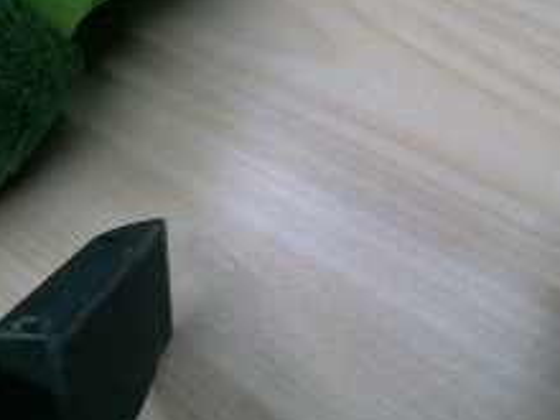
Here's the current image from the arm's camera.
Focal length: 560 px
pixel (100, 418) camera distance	2.6 inches
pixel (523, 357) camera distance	3.9 inches
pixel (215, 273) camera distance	4.4 inches
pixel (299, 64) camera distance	5.4 inches
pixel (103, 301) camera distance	2.6 inches
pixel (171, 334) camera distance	4.0 inches
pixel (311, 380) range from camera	3.9 inches
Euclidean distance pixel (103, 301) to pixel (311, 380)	1.9 inches
